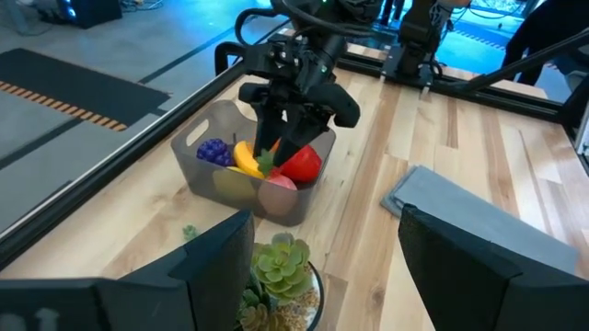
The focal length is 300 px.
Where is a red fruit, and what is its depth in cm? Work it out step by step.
Location: (277, 197)
Endpoints: (264, 181), (291, 208)
Size in the image = √((291 - 264)² + (208 - 181)²) = 38 px
Real size ≈ 4.9 cm
Depth = focal length · real size / size in the image = 300 · 4.9 / 38 = 38.7 cm
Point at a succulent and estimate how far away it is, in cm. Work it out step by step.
Location: (281, 256)
Endpoints: (271, 240), (298, 295)
Size in the image = √((298 - 271)² + (295 - 240)²) = 61 px
Real size ≈ 5.8 cm
Depth = focal length · real size / size in the image = 300 · 5.8 / 61 = 28.5 cm
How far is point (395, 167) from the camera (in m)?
0.51
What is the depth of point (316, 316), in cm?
26.7
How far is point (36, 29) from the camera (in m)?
2.89
